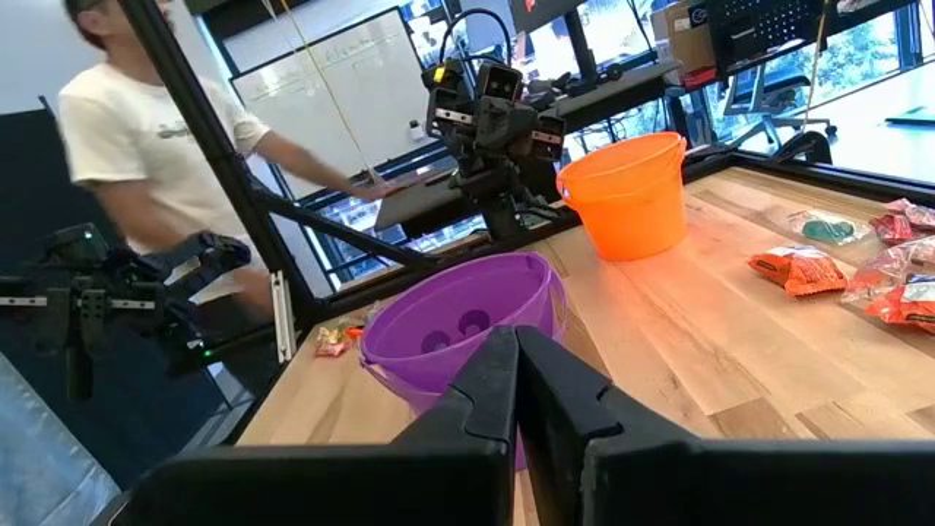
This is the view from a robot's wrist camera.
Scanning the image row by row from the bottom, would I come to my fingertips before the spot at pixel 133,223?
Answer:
Yes
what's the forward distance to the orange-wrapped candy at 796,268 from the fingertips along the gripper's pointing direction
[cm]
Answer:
~27 cm
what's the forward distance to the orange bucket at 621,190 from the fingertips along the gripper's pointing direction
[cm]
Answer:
~42 cm
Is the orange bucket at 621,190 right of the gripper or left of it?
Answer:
Right
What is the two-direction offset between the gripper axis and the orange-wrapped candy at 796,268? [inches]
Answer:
Right 10 in and down 3 in
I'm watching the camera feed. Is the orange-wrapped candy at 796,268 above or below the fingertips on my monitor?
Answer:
Above
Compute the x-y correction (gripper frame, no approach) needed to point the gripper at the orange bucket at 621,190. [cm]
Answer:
Right 14 cm and down 5 cm
